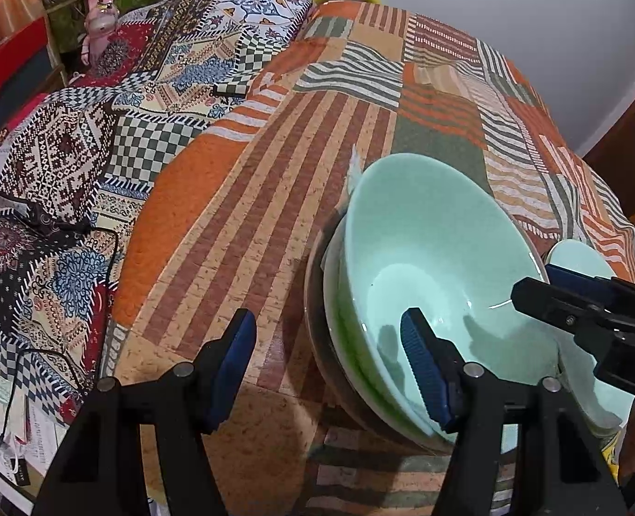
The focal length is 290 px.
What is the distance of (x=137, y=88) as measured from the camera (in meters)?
0.325

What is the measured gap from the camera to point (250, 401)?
12.7cm

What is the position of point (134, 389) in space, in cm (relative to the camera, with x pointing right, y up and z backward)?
(-5.7, -4.2, -6.8)

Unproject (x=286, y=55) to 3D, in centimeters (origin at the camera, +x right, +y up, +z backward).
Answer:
(-5.6, 33.0, -38.0)

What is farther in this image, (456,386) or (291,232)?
(291,232)

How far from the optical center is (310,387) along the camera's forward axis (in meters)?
0.138

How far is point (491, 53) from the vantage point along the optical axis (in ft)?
1.638

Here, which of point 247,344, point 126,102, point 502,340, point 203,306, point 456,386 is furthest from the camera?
point 126,102

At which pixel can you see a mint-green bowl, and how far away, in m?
(436, 260), 0.146 m

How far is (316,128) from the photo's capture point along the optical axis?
0.784 feet

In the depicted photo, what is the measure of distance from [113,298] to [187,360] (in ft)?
0.476

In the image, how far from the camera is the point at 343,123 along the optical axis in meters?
0.245

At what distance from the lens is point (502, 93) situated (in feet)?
1.361

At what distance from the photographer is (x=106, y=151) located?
0.324 metres

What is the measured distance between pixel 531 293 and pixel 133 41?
77.6 cm

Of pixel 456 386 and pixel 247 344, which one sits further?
pixel 247 344

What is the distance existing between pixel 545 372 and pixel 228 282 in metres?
0.183

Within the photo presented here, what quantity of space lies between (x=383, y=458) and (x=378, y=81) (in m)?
0.369

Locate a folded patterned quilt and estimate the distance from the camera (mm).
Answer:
[97, 136], 317 mm
